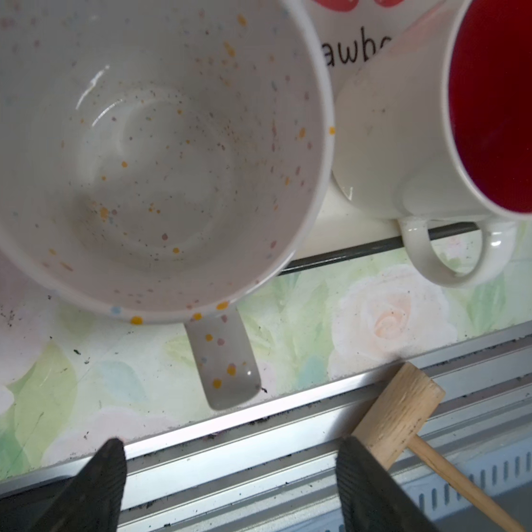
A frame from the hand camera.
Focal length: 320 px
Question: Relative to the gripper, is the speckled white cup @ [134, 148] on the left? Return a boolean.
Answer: true

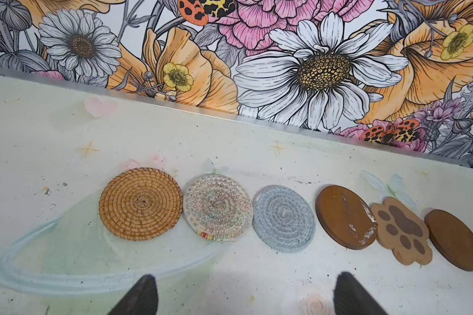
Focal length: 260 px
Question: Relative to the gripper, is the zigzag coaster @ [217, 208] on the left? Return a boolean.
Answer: true

